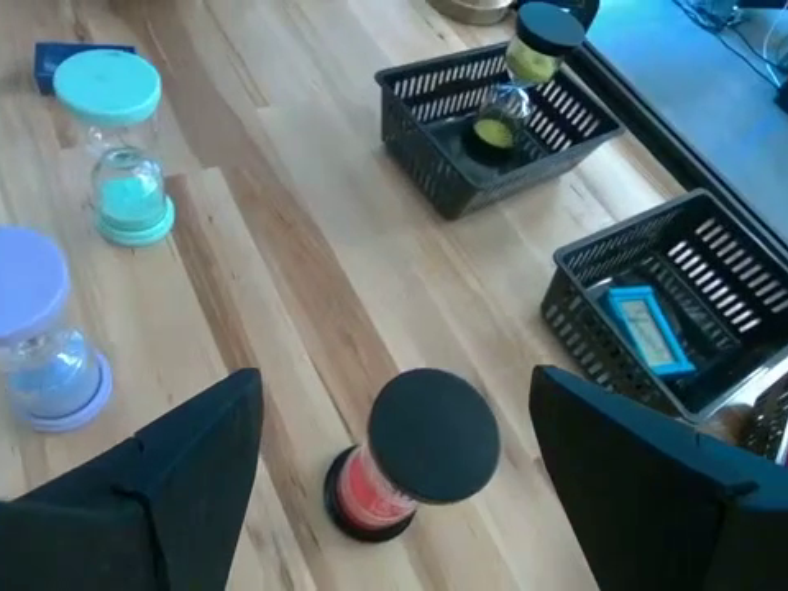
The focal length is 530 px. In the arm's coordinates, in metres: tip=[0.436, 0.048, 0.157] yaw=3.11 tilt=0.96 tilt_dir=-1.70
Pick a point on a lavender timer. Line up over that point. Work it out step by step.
Lavender timer: at (4, 325)
Going straight down, the gripper lands at: (329, 532)
Offset right in the image ≈ -0.116 m
Offset up in the image ≈ 0.039 m
Image right, in the arm's axes = (cos(yaw), sin(yaw)) = (cos(3.11), sin(3.11)) = (-1.000, 0.032)
Image up, in the arm's axes = (-sin(yaw), cos(yaw)) = (-0.032, -1.000)
Move = offset right × image right + offset up × image up = -0.116 × (-1.000, 0.032) + 0.039 × (-0.032, -1.000) = (0.115, -0.043) m
Target = tip + move = (0.436, 0.048) + (0.115, -0.043) = (0.551, 0.005) m
Length of the move = √(0.115² + (-0.043)²) = 0.123 m
Lined up already (within 0.02 m)? 0.123 ≥ 0.02, so no
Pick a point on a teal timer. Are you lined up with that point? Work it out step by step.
Teal timer: at (115, 146)
Going straight down, the gripper lands at: (329, 532)
Offset right in the image ≈ -0.118 m
Offset up in the image ≈ 0.157 m
Image right, in the arm's axes = (cos(yaw), sin(yaw)) = (cos(3.11), sin(3.11)) = (-1.000, 0.032)
Image up, in the arm's axes = (-sin(yaw), cos(yaw)) = (-0.032, -1.000)
Move = offset right × image right + offset up × image up = -0.118 × (-1.000, 0.032) + 0.157 × (-0.032, -1.000) = (0.113, -0.161) m
Target = tip + move = (0.436, 0.048) + (0.113, -0.161) = (0.549, -0.113) m
Length of the move = √(0.113² + (-0.161)²) = 0.197 m
Lined up (within 0.02 m)? 0.197 ≥ 0.02, so no
